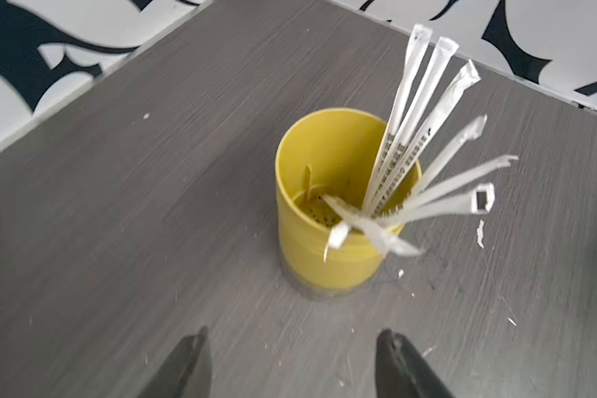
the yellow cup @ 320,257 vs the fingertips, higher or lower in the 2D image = Higher.
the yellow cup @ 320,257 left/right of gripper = Right.
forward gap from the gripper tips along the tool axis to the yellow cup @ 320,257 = 6.4 in.
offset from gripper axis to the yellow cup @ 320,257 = Right by 1.1 in, down by 4.6 in.
